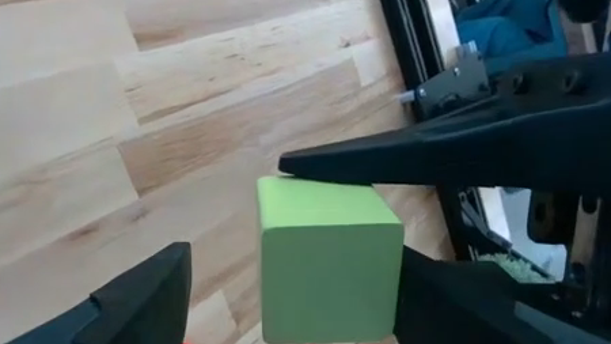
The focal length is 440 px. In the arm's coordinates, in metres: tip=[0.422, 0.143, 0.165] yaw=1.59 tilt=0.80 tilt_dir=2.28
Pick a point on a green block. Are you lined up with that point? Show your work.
Green block: at (329, 263)
Going straight down, the gripper lands at: (294, 265)
Error right in the picture: about -0.004 m
Error up in the picture: about 0.001 m
Picture right, in the arm's axes = (cos(yaw), sin(yaw)) = (cos(1.59), sin(1.59)) = (-0.019, 1.000)
Picture up, in the arm's axes = (-sin(yaw), cos(yaw)) = (-1.000, -0.019)
Move = error right * picture right + error up * picture up = -0.004 * (-0.019, 1.000) + 0.001 * (-1.000, -0.019) = (-0.001, -0.004) m
Target = tip + move = (0.422, 0.143) + (-0.001, -0.004) = (0.421, 0.139) m
Length of the move = sqrt((-0.001)^2 + (-0.004)^2) = 0.004 m
Lined up (within 0.02 m)? 0.004 < 0.02, so yes
